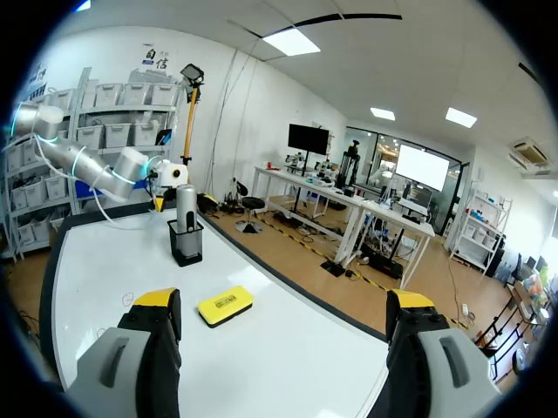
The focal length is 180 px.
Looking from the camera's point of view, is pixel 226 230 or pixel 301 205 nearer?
pixel 226 230

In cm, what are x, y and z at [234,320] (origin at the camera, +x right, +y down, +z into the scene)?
(-9.3, 20.5, 30.1)

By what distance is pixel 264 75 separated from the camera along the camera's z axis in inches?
102.98

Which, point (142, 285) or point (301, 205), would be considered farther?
point (301, 205)

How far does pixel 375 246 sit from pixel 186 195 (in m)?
2.662

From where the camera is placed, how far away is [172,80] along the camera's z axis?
4.769ft

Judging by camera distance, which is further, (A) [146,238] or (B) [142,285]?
(A) [146,238]

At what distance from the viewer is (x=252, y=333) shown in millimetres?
279

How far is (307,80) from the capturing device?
3095 millimetres

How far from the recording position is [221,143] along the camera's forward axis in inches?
101.62

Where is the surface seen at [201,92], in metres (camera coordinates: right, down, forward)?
(-1.158, -1.707, 2.004)

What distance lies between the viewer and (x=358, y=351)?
25.9 cm

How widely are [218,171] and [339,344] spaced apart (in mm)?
2859

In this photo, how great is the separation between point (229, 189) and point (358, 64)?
117.13 inches

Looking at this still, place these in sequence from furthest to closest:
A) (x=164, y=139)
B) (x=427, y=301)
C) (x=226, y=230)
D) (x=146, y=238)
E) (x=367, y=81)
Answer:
(x=367, y=81)
(x=226, y=230)
(x=164, y=139)
(x=146, y=238)
(x=427, y=301)

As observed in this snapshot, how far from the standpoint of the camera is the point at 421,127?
3.385 metres

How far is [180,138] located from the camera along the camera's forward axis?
2053 mm

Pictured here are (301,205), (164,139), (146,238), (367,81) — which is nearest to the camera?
(146,238)

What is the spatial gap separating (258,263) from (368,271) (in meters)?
1.860

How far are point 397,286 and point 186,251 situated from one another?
6.959 feet

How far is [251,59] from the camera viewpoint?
7.447ft

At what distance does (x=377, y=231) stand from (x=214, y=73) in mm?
3481

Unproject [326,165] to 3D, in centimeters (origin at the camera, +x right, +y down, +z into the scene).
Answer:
(79.4, -87.9, 327.3)
